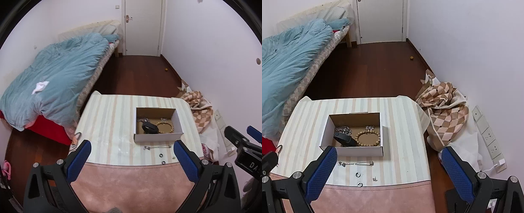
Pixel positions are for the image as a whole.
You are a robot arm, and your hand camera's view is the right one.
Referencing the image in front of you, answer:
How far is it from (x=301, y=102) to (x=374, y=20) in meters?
2.065

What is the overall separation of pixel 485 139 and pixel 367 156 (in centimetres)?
68.5

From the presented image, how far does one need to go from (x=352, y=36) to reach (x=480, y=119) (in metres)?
2.355

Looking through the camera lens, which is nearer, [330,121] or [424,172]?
[424,172]

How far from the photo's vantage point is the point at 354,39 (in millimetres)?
2174

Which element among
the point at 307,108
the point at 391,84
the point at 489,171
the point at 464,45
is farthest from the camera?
the point at 391,84

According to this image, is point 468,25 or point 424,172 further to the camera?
point 468,25

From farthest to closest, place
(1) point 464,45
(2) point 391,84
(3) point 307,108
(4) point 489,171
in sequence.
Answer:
1. (2) point 391,84
2. (1) point 464,45
3. (4) point 489,171
4. (3) point 307,108

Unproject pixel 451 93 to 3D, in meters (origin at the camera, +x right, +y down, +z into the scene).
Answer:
(0.427, -0.098, 0.890)

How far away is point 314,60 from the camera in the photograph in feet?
2.766

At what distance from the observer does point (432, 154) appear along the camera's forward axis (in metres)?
0.826

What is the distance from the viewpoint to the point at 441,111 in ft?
2.812

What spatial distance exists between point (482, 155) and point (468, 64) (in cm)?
60.0

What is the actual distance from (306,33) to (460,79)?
176.5 cm

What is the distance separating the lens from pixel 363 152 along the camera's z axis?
13.59 inches

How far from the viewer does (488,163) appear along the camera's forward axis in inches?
22.79

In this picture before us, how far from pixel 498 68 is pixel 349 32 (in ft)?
7.684

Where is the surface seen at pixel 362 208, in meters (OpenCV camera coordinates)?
(-0.080, 0.269, 0.264)

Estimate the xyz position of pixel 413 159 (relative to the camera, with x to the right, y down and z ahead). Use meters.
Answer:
(0.062, 0.160, 0.371)

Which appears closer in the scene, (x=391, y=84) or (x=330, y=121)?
(x=330, y=121)

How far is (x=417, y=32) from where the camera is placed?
168.8 cm

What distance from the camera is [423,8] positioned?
1266mm

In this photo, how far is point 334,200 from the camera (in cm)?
26.9
